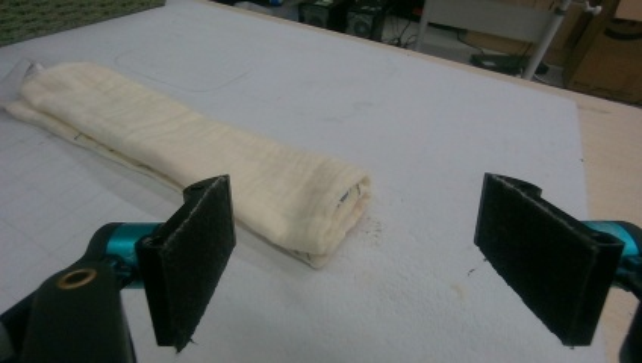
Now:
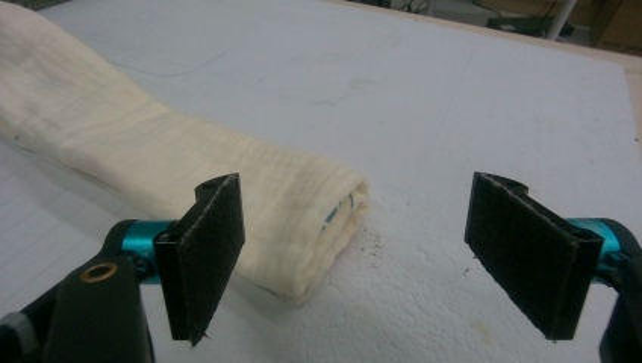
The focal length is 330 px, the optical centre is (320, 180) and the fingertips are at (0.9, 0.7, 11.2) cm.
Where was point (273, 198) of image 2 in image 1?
[296, 187]
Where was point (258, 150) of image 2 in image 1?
[282, 151]
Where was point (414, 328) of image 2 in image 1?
[407, 288]
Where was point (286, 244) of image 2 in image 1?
[310, 217]
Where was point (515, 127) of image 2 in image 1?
[488, 146]
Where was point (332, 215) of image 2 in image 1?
[344, 197]
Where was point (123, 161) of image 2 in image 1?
[177, 154]
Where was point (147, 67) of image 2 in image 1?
[179, 82]
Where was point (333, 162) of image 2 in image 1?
[344, 161]
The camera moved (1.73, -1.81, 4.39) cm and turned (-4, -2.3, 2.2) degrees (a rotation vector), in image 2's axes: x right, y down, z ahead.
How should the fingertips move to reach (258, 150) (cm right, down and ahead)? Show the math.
In image 1: (282, 151)
Lens distortion: small
Without the rotation = (282, 151) rotated by (4, 2.3, -2.2) degrees = (294, 129)
Disparity in x = 294 - 258 = 36 px
Pixels from centre = 294 - 320 = -26 px
Depth = (focal length * move right - pixels from centre * move ahead) / disparity = (330 * 1.73 - (-26) * 4.39) / 36 = (570.9 - (-114.14)) / 36 = 685.04 / 36 = 19.0 cm
Right of the camera = (x - centre x) * depth / focal length = (258 - 320) * 19.0 / 330 = -3.6 cm
Down from the camera = (y - centre y) * depth / focal length = (150 - 180) * 19.0 / 330 = -1.7 cm
From the fingertips = (right, down, depth) - fingertips = (-3.6, -1.7, 19.0) - (0.9, 0.7, 11.2) = (-4.5, -2.4, 7.8) cm
If I closed now, would that point be between the fingertips? no
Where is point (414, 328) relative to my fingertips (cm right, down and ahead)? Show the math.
In image 1: (407, 288)
Lens distortion: small
Without the rotation = (407, 288) rotated by (4, 2.3, -2.2) degrees = (423, 261)
Disparity in y = 261 - 328 = -67 px
Pixels from centre = 261 - 180 = 81 px
Depth = (focal length * move down - pixels from centre * move ahead) / disparity = (330 * (-1.81) - 81 * 4.39) / (-67) = (-597.3 - 355.59) / (-67) = -952.89 / (-67) = 14.2 cm
Right of the camera = (x - centre x) * depth / focal length = (414 - 320) * 14.2 / 330 = 4.0 cm
Down from the camera = (y - centre y) * depth / focal length = (328 - 180) * 14.2 / 330 = 6.4 cm
From the fingertips = (right, down, depth) - fingertips = (4.0, 6.4, 14.2) - (0.9, 0.7, 11.2) = (3.1, 5.7, 3.0) cm
If I closed now, would that point be between the fingertips? no
